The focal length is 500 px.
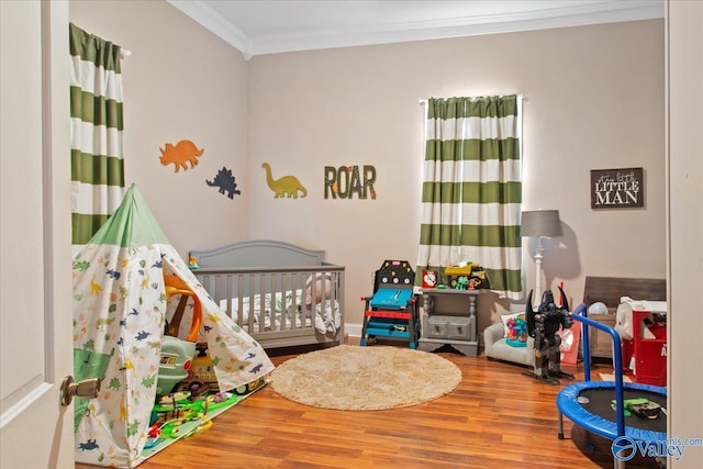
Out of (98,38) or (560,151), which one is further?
(560,151)

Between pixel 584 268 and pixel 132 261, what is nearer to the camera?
pixel 132 261

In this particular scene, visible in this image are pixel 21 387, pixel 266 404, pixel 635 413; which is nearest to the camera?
pixel 21 387

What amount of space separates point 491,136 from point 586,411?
8.73 feet

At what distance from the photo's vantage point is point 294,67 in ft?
16.3

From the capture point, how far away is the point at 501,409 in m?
2.90

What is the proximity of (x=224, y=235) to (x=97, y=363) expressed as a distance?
8.02 ft

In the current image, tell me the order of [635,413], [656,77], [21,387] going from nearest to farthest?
[21,387], [635,413], [656,77]

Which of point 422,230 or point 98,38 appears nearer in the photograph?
point 98,38

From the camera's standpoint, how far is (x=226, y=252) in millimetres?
4535

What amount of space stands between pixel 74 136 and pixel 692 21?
3.02 m

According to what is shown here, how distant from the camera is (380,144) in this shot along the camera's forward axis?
187 inches

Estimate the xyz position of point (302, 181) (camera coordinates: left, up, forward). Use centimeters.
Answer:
(49, 53, 498)

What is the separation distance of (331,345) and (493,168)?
81.7 inches

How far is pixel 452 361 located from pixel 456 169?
1689 millimetres

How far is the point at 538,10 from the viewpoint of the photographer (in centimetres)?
423

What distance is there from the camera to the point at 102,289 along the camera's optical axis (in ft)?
7.95

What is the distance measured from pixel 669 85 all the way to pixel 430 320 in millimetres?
3515

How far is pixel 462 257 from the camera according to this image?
446 centimetres

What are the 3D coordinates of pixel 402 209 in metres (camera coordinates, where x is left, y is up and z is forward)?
(-0.48, 0.24, 4.71)

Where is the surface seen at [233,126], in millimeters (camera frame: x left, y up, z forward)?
(1146, 1044, 4844)

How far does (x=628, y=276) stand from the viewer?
414 centimetres

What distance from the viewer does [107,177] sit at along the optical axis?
3.15 meters
